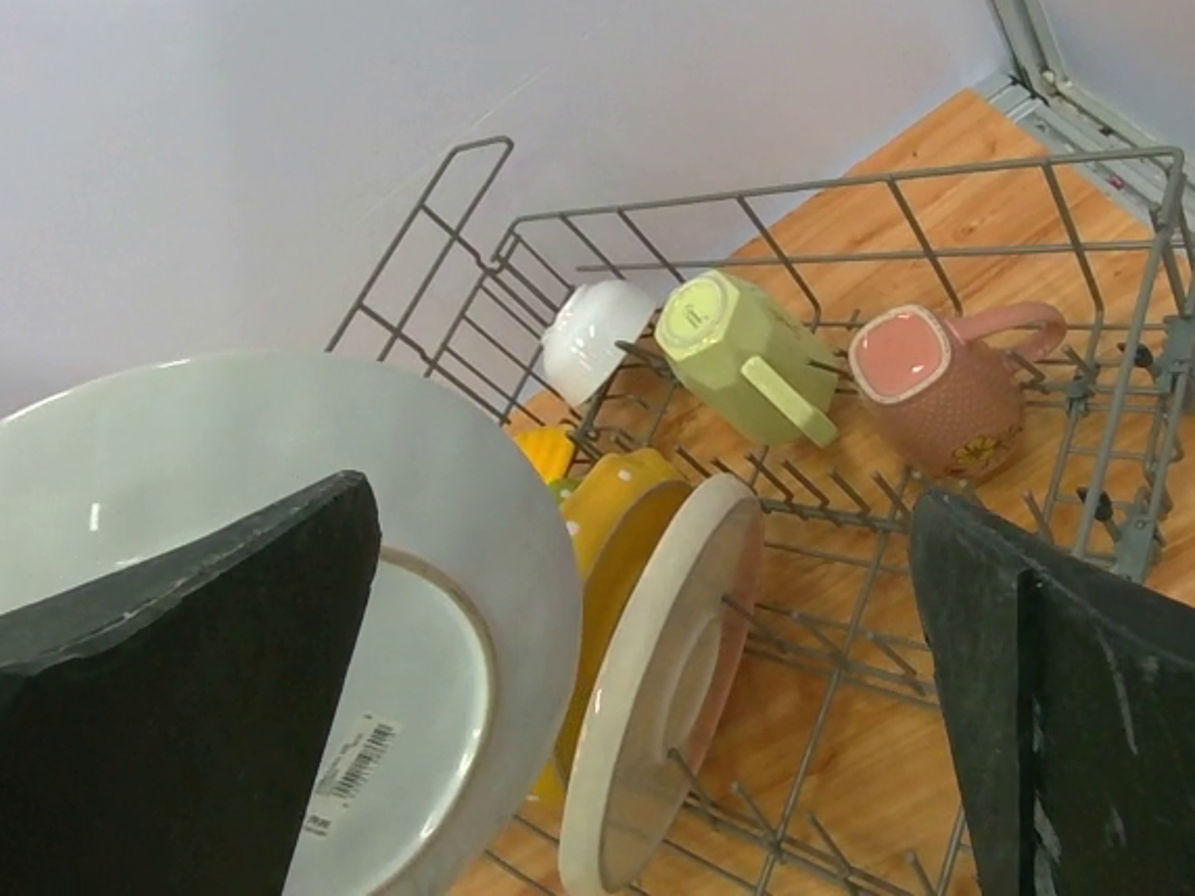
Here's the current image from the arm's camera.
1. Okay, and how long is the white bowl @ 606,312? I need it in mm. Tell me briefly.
around 99 mm
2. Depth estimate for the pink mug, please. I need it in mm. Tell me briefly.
Maybe 441 mm.
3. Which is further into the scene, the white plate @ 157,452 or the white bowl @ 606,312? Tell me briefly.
Probably the white bowl.
